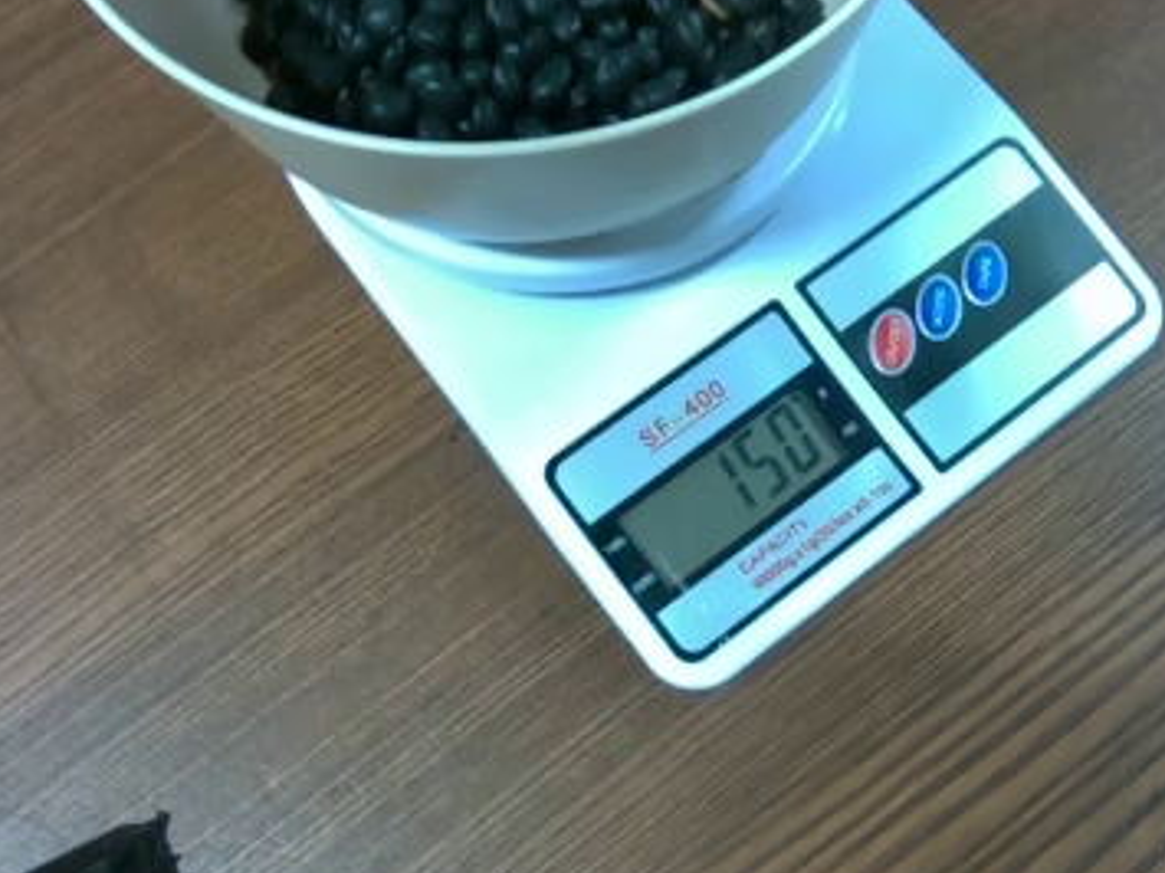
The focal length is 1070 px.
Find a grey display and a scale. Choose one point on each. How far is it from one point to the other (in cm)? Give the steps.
Grey display: at (746, 487), depth: about 24.1 cm
Scale: at (513, 365), depth: about 24.3 cm
Gap across the image: about 6.0 cm
Depth gap = 24.3 - 24.1 = 0.2 cm
Total distance = sqrt(gap across the image^2 + depth gap^2) = sqrt(6.0^2 + 0.2^2) = 6.0 cm
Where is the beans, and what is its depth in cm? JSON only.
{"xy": [507, 4], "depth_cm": 21.7}
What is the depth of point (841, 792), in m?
0.245
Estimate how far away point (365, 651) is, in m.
0.250
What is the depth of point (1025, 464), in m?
0.263
